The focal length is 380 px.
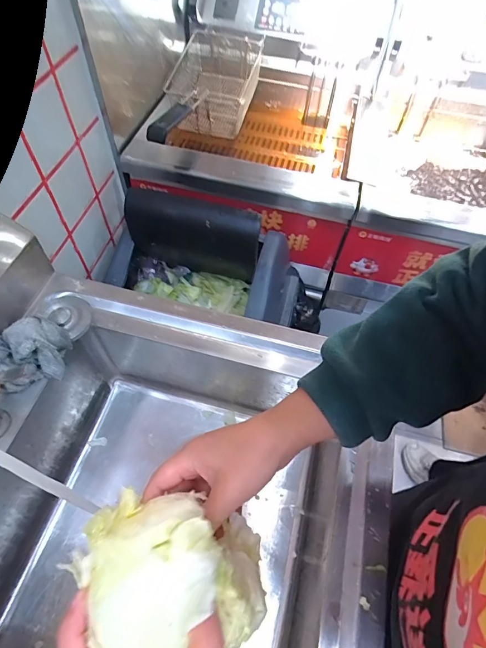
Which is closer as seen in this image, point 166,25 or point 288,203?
point 288,203

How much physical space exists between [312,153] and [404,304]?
0.894 metres

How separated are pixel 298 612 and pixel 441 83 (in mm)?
1162

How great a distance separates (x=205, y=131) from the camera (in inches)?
36.82

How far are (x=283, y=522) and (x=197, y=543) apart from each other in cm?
45.1

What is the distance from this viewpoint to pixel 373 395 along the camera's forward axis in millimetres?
282

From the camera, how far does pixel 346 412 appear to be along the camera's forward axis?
0.287 metres

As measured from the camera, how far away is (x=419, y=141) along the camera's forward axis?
104.9 cm

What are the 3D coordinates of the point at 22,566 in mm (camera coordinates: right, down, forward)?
(-328, 361, 559)

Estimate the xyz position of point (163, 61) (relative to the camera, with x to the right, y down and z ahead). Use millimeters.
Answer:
(-221, -728, 1043)

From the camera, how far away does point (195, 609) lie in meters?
0.206

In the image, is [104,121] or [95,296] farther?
[104,121]

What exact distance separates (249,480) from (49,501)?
0.485 metres

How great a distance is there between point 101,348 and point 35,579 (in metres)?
0.351

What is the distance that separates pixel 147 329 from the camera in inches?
22.42

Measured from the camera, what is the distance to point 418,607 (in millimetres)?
280

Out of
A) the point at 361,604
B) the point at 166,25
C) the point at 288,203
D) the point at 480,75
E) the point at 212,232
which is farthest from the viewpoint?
the point at 166,25

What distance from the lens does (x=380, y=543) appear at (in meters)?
0.427

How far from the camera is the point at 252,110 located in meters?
1.035

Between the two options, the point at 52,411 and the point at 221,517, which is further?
the point at 52,411

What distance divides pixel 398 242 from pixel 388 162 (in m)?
0.480

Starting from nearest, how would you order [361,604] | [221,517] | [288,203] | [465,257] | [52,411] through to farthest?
1. [221,517]
2. [465,257]
3. [361,604]
4. [52,411]
5. [288,203]

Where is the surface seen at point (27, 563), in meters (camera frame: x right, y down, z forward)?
(-0.325, 0.360, 0.566)
